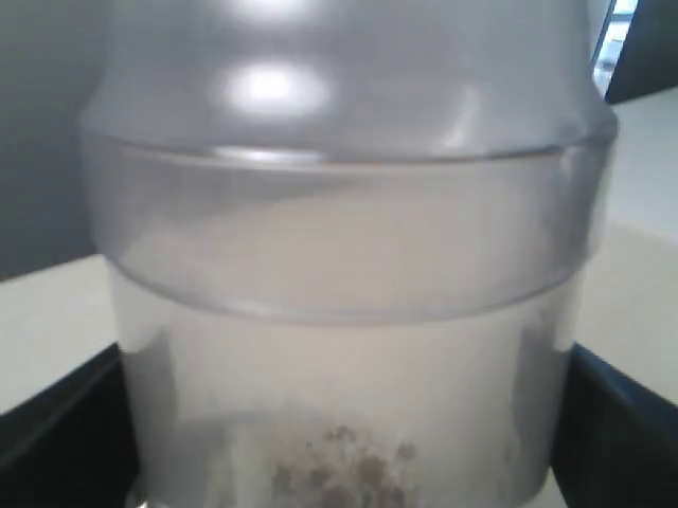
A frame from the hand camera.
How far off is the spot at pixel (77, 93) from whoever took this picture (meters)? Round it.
Around 0.75 m.

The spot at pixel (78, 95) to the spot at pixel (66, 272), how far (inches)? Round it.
My estimate is 13 in.

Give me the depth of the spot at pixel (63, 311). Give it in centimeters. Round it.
Looks like 48 cm.

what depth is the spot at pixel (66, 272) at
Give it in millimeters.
Roughly 535 mm from the viewpoint.

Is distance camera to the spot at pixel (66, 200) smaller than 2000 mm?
Yep.

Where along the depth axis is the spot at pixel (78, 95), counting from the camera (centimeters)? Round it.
Its depth is about 75 cm.

